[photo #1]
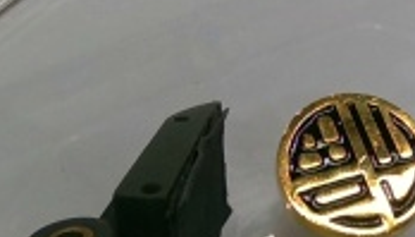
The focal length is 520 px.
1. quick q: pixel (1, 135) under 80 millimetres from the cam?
no
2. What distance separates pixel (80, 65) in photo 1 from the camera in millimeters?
170
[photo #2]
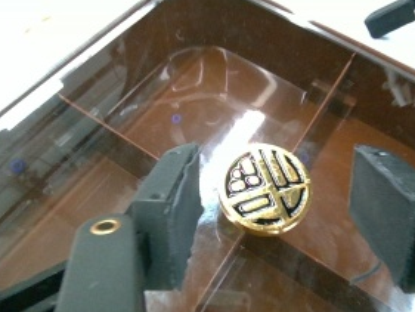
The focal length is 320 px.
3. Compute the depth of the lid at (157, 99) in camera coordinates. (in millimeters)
237
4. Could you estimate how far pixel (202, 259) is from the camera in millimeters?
185
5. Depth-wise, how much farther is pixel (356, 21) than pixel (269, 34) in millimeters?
67
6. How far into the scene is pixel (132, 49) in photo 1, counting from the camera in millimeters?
171
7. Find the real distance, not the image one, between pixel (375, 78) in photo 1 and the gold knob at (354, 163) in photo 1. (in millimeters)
64
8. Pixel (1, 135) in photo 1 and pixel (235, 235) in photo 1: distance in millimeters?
74
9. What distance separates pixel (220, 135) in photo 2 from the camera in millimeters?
223
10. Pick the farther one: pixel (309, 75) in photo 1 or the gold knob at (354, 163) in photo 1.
pixel (309, 75) in photo 1
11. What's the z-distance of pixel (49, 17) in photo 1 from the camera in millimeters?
181
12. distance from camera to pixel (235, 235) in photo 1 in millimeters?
138
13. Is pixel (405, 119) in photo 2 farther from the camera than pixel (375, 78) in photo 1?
yes
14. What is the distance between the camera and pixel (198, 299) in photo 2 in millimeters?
176
